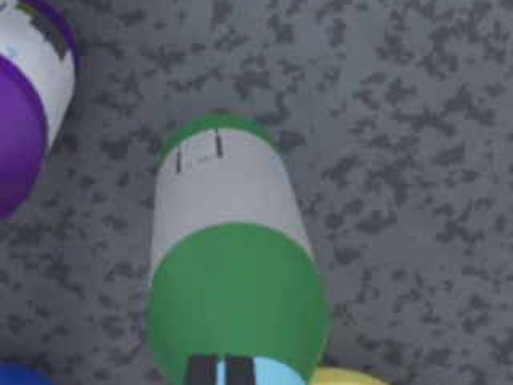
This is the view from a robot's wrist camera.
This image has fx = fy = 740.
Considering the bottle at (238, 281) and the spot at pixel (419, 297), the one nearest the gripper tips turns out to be the bottle at (238, 281).
